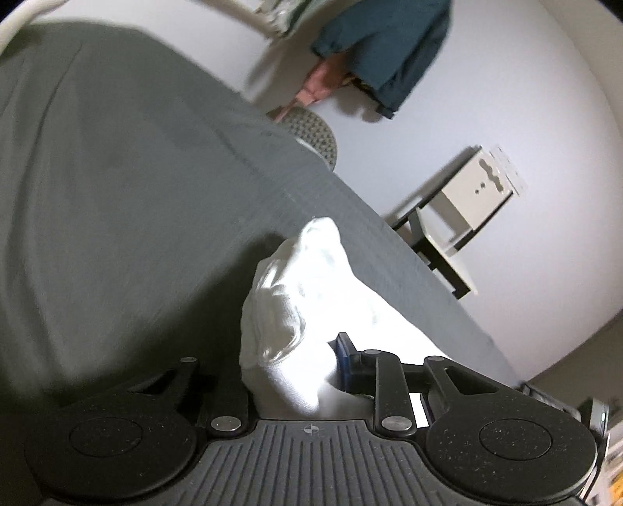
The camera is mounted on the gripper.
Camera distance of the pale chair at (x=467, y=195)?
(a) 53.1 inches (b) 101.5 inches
(a) 53.1 inches
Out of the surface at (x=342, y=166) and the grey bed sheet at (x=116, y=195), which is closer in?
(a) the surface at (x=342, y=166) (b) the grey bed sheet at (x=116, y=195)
(b) the grey bed sheet at (x=116, y=195)
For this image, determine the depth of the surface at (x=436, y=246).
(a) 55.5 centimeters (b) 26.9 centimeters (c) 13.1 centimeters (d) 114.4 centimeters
(d) 114.4 centimeters
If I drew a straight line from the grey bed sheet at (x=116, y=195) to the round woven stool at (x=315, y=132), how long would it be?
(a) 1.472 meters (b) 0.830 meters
(a) 1.472 meters
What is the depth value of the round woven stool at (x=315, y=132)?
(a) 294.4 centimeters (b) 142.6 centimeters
(b) 142.6 centimeters
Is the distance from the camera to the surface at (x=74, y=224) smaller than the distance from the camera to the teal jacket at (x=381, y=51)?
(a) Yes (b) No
(a) Yes
